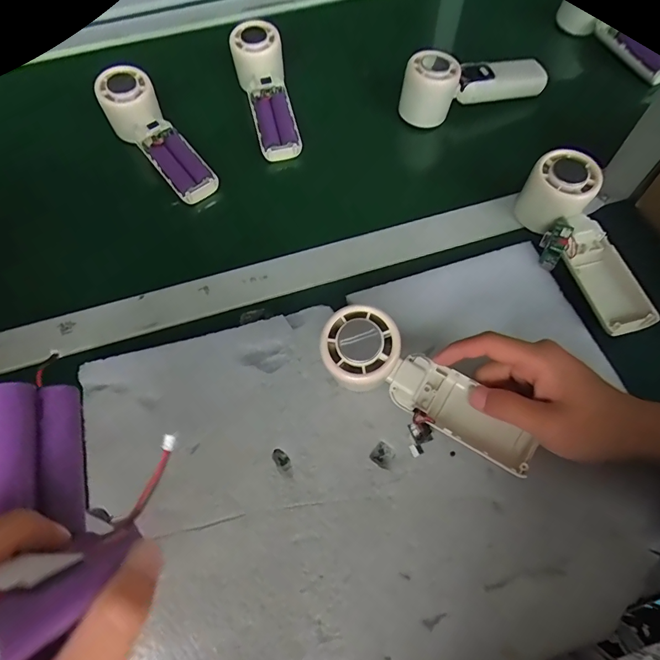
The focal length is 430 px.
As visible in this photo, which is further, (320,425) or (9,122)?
(9,122)

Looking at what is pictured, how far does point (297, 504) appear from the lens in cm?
30.5

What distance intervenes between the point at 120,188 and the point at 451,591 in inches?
23.57

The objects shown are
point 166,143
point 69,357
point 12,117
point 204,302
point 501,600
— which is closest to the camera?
point 501,600

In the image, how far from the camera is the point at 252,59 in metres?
0.47

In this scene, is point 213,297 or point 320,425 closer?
point 320,425

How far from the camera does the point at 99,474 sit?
31.2cm

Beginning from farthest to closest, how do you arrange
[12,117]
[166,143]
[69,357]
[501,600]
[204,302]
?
[12,117] → [166,143] → [204,302] → [69,357] → [501,600]

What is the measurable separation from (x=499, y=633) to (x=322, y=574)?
4.51 inches

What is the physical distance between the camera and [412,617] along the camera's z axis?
10.70 inches

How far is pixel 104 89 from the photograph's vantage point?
0.44m

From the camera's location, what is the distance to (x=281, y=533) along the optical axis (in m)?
0.30

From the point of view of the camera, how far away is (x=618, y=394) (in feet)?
0.94

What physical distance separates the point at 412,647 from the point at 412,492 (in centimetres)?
9.0

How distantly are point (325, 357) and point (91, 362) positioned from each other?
19.5cm

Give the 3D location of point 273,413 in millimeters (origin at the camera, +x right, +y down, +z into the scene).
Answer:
(-43, 65, 333)

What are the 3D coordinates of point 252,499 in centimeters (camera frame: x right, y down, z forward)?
(-5.5, 12.1, 30.6)

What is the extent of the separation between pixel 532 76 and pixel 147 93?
1.371ft

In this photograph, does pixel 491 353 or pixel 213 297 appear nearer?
pixel 491 353

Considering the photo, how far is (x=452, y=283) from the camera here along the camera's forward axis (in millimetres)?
388

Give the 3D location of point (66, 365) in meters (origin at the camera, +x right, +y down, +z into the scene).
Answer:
(-0.210, 0.028, 0.343)

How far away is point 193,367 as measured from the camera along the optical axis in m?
0.35

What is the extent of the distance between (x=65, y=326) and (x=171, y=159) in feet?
0.65
